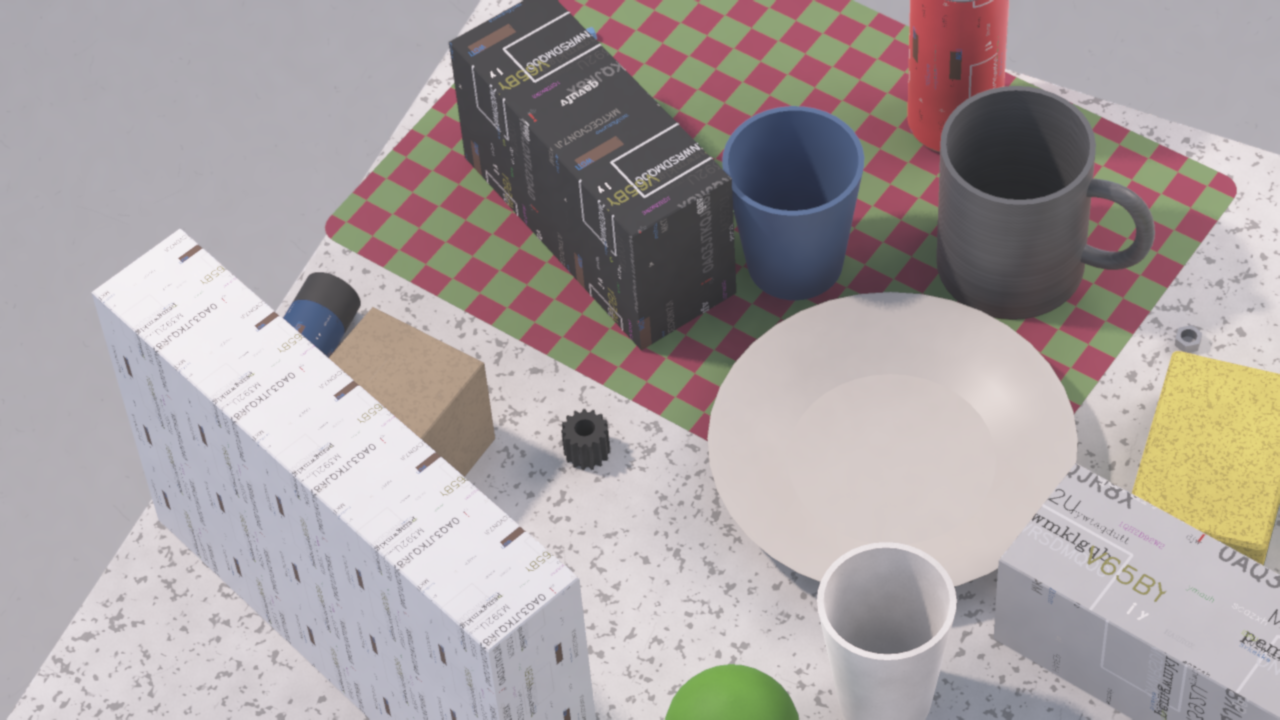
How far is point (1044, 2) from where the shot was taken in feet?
10.536

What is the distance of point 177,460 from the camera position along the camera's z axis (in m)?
1.678

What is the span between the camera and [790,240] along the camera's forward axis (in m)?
1.784

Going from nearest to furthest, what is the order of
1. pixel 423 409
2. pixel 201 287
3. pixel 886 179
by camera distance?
pixel 201 287 < pixel 423 409 < pixel 886 179

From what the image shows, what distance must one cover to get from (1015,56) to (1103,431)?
1436mm

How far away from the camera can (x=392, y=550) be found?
1.520m

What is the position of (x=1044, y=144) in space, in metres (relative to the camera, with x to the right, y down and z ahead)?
(0.217, -0.115, 1.819)

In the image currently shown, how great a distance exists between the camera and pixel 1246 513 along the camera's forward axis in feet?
5.572

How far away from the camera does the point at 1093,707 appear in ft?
5.511

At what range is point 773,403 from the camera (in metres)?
1.786

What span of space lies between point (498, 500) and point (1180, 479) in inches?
13.84

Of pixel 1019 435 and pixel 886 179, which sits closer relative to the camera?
pixel 1019 435

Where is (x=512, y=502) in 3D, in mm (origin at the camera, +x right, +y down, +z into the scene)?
(-66, 74, 1769)

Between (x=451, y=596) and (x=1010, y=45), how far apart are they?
1.778 metres

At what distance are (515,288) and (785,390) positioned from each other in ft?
0.547

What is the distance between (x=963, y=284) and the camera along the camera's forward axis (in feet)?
5.959

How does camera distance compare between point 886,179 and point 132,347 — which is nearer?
point 132,347

